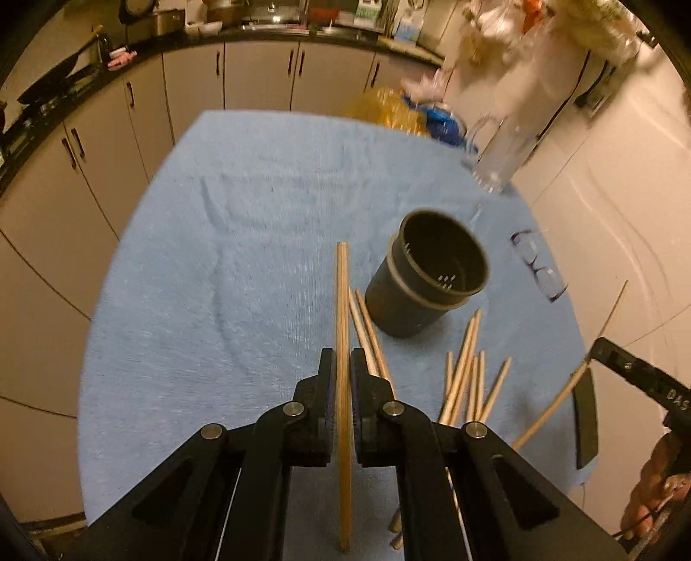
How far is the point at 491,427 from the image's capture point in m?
0.225

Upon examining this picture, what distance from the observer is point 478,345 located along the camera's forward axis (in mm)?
273

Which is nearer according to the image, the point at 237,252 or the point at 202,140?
the point at 237,252

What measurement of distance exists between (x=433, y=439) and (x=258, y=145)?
1.409 feet

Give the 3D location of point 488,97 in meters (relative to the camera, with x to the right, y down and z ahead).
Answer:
(0.529, -0.695, 0.675)

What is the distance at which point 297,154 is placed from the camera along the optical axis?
0.364 m

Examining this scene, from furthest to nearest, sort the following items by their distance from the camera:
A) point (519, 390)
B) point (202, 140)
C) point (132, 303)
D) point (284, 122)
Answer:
1. point (284, 122)
2. point (202, 140)
3. point (519, 390)
4. point (132, 303)

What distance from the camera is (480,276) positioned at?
19.4 cm

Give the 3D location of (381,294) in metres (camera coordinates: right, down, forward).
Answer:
(0.032, 0.006, 0.229)

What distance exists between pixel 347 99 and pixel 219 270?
4.321 feet

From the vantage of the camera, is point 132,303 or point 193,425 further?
point 132,303

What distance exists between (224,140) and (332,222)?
24.6 centimetres

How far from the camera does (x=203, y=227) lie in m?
0.267

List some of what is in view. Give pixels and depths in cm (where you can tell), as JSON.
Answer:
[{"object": "blue cloth", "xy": [242, 268], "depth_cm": 25.5}, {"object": "dark grey cup holder", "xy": [426, 276], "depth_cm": 17.3}, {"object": "wooden chopstick", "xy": [342, 302]}]

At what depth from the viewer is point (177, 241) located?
0.822 ft

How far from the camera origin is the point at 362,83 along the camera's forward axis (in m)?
1.050

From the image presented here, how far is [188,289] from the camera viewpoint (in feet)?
0.754

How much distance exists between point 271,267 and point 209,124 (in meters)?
0.343
